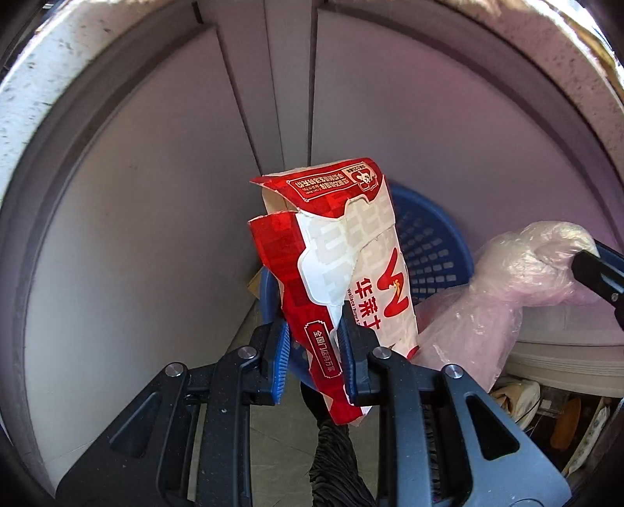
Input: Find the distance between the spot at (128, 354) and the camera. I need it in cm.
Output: 18.5 cm
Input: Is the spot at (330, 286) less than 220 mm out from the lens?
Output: yes
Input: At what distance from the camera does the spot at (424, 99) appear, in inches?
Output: 5.5 in
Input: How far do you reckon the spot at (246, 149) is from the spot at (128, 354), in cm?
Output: 26.3 cm
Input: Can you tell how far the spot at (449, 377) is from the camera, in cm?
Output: 6.0 cm
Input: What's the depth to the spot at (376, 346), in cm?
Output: 8.4 cm
